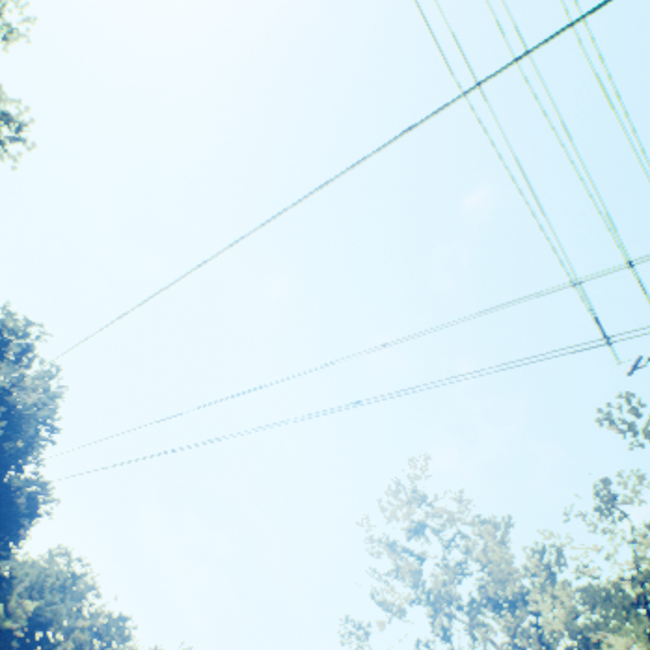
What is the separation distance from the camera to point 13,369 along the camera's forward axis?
70.0 metres

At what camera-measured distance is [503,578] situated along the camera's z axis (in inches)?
664

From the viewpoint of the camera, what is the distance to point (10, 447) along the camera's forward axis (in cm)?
6154

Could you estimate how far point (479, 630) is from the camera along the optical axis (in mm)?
15506

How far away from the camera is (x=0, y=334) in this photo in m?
69.1

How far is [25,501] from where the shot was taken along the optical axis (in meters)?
60.2
